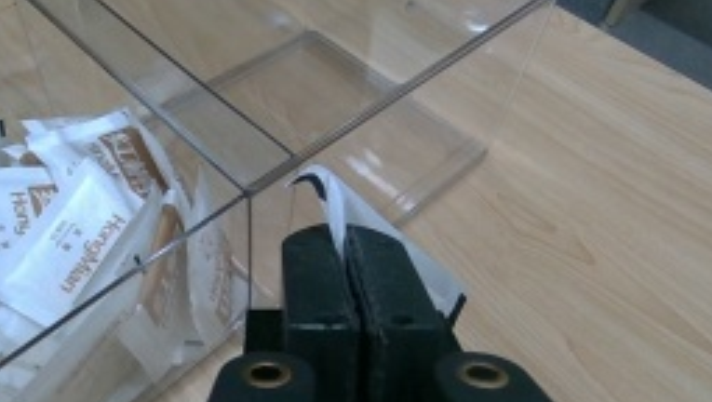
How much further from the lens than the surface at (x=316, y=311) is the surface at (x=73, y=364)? 0.109 m
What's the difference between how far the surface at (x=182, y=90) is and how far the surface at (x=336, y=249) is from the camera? 0.110 m
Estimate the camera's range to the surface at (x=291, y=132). 0.360 m
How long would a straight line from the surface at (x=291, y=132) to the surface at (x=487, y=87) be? 0.118 m
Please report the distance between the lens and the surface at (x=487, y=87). 0.296 m
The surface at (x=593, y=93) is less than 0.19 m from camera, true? no
